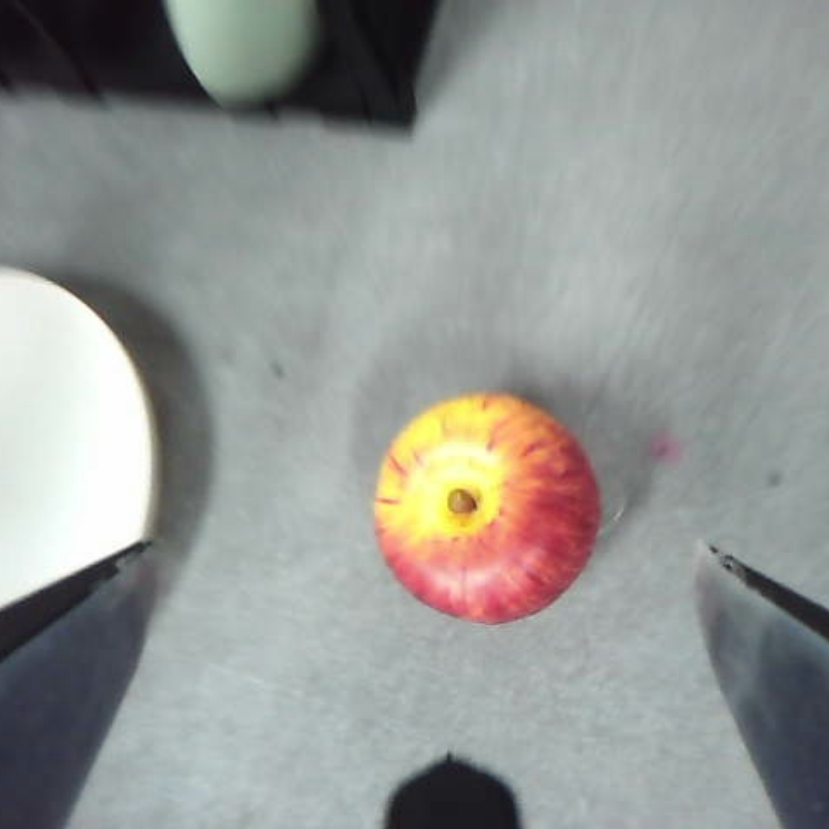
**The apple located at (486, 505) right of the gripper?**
yep

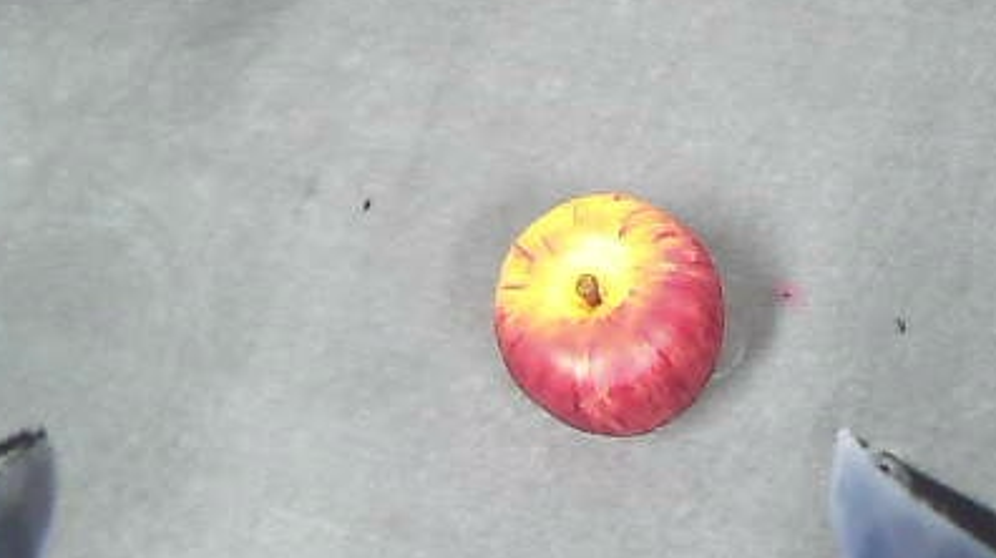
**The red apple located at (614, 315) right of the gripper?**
yep

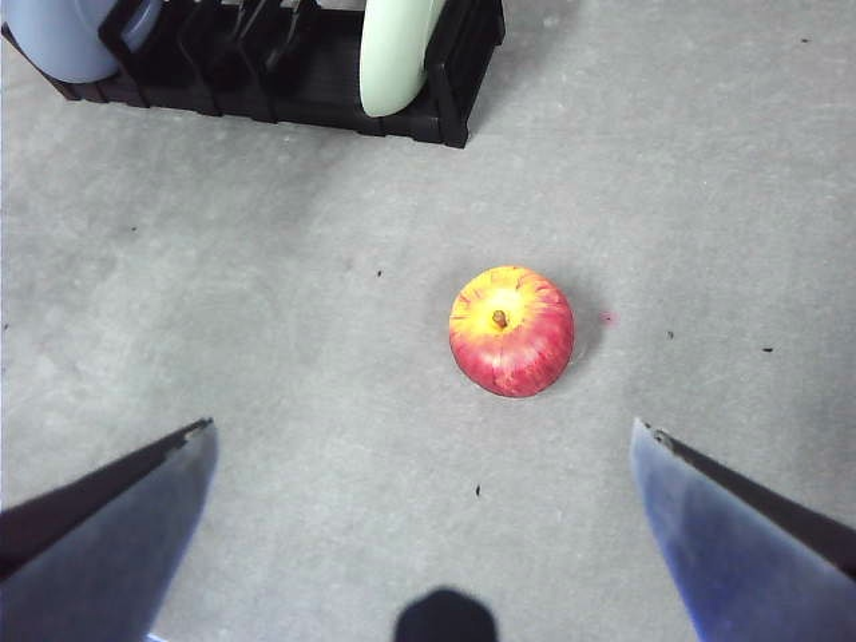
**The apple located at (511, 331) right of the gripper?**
yep

